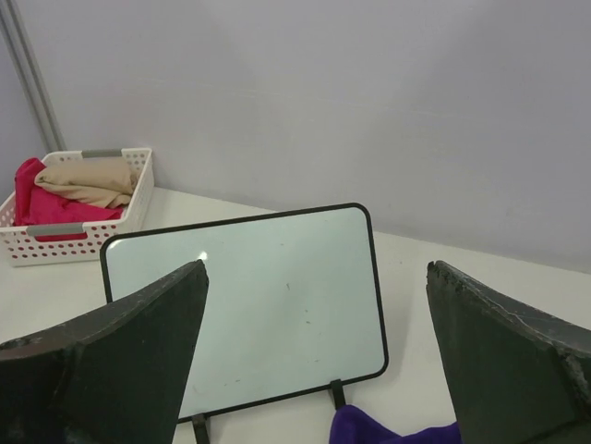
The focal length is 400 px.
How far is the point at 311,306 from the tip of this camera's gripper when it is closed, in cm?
31.9

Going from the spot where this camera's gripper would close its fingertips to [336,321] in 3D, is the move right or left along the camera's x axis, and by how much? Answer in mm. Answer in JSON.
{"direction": "right", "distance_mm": 41}

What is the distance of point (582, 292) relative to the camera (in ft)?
2.044

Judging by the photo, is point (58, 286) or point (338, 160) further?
point (338, 160)

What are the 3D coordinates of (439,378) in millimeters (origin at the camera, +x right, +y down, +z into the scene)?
(184, 200, 497)

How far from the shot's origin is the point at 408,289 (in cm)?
63.2

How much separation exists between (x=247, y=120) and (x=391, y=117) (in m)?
0.268

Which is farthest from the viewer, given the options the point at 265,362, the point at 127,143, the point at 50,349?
the point at 127,143

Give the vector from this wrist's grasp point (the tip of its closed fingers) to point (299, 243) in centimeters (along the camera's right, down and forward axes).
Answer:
(-0.2, 0.7, 30.7)

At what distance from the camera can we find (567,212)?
0.640 m

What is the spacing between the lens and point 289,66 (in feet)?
2.220

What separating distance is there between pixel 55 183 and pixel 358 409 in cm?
60.8

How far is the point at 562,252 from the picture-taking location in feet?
2.228

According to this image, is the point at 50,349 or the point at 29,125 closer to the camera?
the point at 50,349

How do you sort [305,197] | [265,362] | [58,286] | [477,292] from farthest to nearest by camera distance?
[305,197], [58,286], [265,362], [477,292]

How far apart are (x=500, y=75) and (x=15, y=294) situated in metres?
0.802

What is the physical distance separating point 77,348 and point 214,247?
37.2 centimetres

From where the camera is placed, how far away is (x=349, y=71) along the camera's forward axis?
646 millimetres

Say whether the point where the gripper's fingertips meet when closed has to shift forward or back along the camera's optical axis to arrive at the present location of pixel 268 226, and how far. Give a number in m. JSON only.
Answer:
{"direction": "forward", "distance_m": 0.302}

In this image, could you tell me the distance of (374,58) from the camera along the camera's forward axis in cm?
62.3

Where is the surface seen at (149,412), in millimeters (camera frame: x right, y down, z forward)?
(-36, 47, 101)

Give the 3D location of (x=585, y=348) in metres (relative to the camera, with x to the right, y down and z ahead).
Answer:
(0.050, 0.022, 0.065)

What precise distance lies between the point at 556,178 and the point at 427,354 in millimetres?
361

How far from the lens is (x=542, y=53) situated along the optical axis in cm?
54.0

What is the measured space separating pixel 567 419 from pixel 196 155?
0.838 metres

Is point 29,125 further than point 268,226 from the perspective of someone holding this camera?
Yes

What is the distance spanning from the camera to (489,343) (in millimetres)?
92
